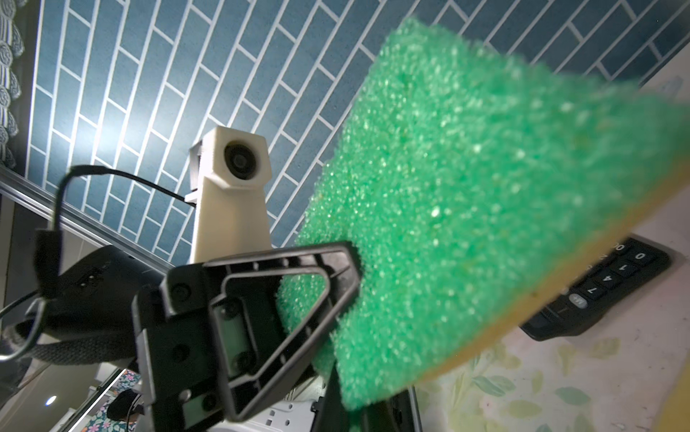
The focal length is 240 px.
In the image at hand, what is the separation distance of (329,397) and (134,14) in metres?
0.607

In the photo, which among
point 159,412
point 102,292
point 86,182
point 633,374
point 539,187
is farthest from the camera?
point 86,182

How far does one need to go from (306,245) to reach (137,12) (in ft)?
1.853

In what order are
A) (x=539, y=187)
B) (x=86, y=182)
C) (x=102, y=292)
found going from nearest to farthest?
(x=539, y=187)
(x=102, y=292)
(x=86, y=182)

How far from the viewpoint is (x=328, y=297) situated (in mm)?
82

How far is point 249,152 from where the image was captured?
139 mm

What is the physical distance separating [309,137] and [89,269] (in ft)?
1.243

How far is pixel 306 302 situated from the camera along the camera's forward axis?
0.095m

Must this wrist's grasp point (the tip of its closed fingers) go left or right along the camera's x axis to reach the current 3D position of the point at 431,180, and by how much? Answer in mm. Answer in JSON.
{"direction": "right", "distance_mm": 19}

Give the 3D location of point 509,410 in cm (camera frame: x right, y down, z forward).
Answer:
(18.3, 19.8, 27.9)

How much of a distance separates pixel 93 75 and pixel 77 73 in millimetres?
30

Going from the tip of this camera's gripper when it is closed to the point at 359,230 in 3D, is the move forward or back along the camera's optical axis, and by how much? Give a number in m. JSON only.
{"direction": "back", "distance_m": 0.019}

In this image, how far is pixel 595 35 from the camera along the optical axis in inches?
15.39

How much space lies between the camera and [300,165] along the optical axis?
19.19 inches

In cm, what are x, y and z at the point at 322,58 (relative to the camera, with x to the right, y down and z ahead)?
(-4.8, -26.7, 41.4)

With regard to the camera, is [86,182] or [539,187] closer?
[539,187]

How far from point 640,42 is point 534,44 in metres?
0.164

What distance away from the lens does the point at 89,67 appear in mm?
438

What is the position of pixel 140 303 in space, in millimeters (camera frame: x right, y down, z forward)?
(-82, 28, 94)

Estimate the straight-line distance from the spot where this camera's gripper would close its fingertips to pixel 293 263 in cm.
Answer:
4.2

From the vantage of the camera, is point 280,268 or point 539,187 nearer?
point 539,187

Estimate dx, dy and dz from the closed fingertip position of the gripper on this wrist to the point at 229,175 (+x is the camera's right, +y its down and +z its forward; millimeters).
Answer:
(-64, -75, 35)

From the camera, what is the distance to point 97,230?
0.596 meters

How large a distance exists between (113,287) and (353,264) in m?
0.161

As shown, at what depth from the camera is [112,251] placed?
0.154 meters

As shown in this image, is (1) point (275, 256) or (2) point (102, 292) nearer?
(1) point (275, 256)

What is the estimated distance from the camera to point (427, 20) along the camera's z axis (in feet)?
1.285
